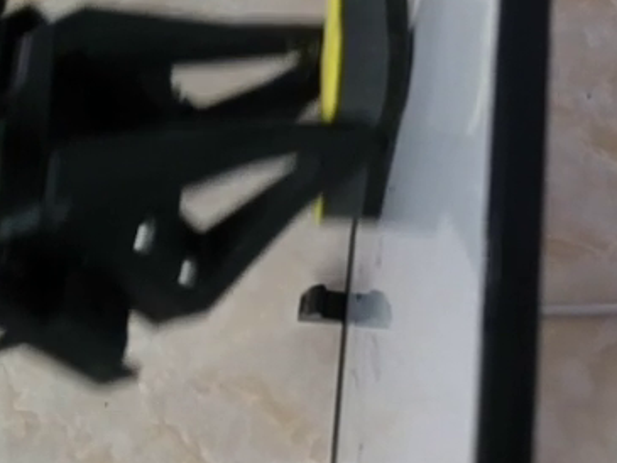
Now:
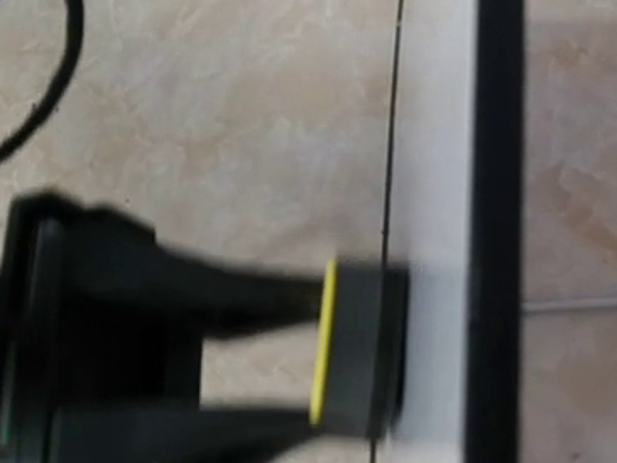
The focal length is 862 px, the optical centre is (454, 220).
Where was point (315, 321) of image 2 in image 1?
moved
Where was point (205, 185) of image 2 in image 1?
hidden
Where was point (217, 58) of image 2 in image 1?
hidden
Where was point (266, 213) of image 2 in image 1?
hidden
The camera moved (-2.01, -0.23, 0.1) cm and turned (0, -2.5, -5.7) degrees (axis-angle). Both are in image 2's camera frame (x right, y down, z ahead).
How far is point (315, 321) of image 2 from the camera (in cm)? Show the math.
Same point in image 1: it moved, so can't triangulate
Depth by eye ≈ 24.3 cm
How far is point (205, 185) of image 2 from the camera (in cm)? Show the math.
Same point in image 1: hidden, so can't triangulate
Depth by eye ≈ 47.8 cm
